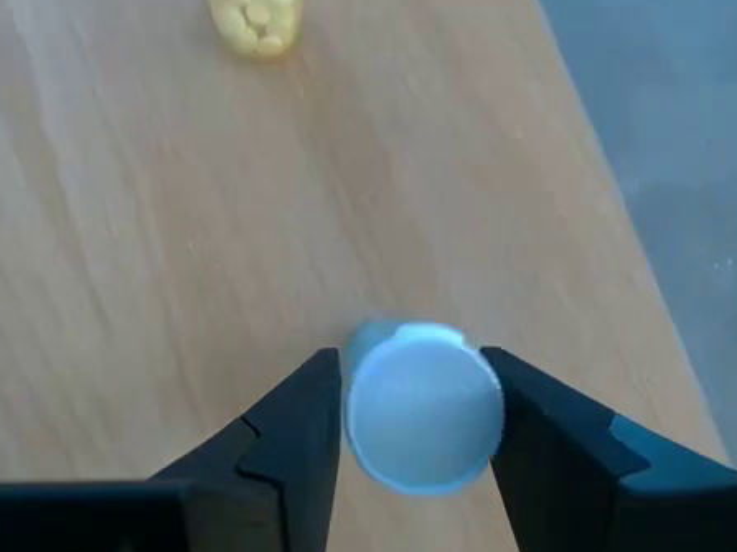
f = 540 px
Input: What's the difference between how far the spot at pixel (297, 346) is and how far the pale round cap located at (424, 404) is from the camera? Reply in plain English.
Output: The spot at pixel (297, 346) sits deeper in the scene than the pale round cap located at (424, 404), by 5.7cm.
Input: How much is the distance from the spot at pixel (332, 4) to the pale round cap located at (424, 404)? Reply in plain English.
Output: Taking depth into account, the spot at pixel (332, 4) and the pale round cap located at (424, 404) are 11.2cm apart.
Input: The spot at pixel (571, 145) vs the spot at pixel (88, 27), which is nearer the lens? Reply in plain English.
Output: Of the two, the spot at pixel (571, 145) and the spot at pixel (88, 27), the one nearest the camera is the spot at pixel (88, 27).
Input: I need to know: is the spot at pixel (332, 4) over 20cm from the camera? (yes/no)
Output: No
Input: Is the spot at pixel (597, 234) out past 40cm from the camera? (yes/no)
Output: No
Input: Please report the distance between the lens and the spot at pixel (657, 369). Reply in plain English.
Output: The spot at pixel (657, 369) appears at a camera distance of 16.4cm.
Input: Depth to the spot at pixel (460, 142), please. Reply in plain English.
Output: From the lens, the spot at pixel (460, 142) is about 15.1cm away.
